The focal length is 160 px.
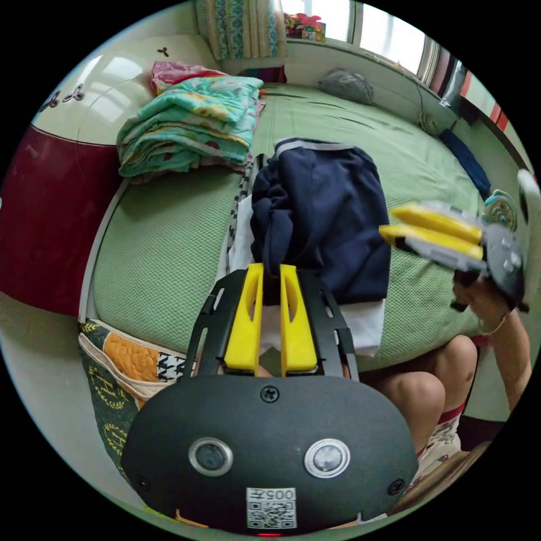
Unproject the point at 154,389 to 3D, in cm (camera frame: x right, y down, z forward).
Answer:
(-24.1, 23.4, 20.8)

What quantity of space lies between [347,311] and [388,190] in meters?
0.39

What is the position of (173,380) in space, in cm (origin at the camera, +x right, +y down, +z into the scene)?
(-20.7, 21.9, 24.1)

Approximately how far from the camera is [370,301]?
0.27 metres

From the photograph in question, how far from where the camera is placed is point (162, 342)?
0.26 metres

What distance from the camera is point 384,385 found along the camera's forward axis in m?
0.36

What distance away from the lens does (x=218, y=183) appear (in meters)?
0.35

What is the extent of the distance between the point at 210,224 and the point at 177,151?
21.4 centimetres

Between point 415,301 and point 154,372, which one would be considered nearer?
point 154,372

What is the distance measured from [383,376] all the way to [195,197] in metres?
0.79

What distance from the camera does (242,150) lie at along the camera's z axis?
321mm

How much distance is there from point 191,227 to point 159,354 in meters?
0.28

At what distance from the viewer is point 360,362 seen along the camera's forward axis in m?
0.29

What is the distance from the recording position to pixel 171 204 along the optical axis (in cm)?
33.9

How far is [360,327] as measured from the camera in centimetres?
26.5

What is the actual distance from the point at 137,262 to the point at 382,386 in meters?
0.80

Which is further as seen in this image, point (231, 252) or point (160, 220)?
point (160, 220)

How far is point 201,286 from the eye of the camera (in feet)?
0.94

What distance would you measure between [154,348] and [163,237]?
0.823 ft

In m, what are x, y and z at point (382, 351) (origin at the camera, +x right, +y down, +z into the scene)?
(0.254, 0.181, 0.291)
